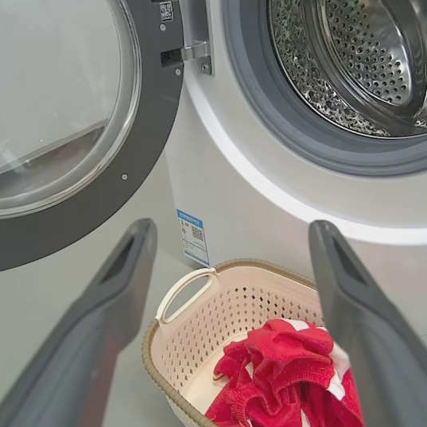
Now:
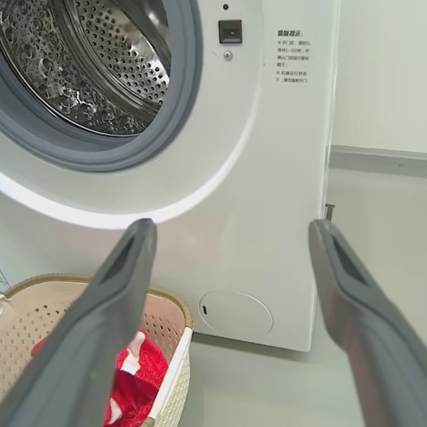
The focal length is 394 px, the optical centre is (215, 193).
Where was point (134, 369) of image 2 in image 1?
[340, 393]
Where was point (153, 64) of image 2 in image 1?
[395, 57]
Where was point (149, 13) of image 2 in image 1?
[411, 1]
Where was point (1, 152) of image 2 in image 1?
[240, 125]
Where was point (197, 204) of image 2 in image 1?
out of view
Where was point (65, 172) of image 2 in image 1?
[305, 164]
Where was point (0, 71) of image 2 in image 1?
[263, 49]
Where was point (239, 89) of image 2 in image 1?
out of view
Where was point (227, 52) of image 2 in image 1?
out of view
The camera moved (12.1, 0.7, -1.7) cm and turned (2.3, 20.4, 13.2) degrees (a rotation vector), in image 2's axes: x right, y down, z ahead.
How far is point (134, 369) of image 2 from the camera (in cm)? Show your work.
Match in image 1: (340, 393)
Lens distortion: small
With the camera's turn undone = (340, 393) rotated by (-2.3, -20.4, -13.2) degrees = (240, 383)
Parallax in x = 240 - 134 = 106 px
Pixels from centre = 240 - 215 = 25 px
Depth = (focal length * move right - pixels from centre * move ahead) / parallax = (394 * 12.1 - 25 * (-1.7)) / 106 = (4767.4 - (-42.5)) / 106 = 4809.9 / 106 = 45.4 cm
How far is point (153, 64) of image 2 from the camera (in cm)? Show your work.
Match in image 1: (395, 57)
Lens distortion: small
With the camera's turn undone = (395, 57) rotated by (-2.3, -20.4, -13.2) degrees = (214, 65)
Parallax in x = 214 - 153 = 61 px
Pixels from centre = 214 - 215 = -1 px
Depth = (focal length * move right - pixels from centre * move ahead) / parallax = (394 * 12.1 - (-1) * (-1.7)) / 61 = (4767.4 - 1.7) / 61 = 4765.7 / 61 = 78.1 cm
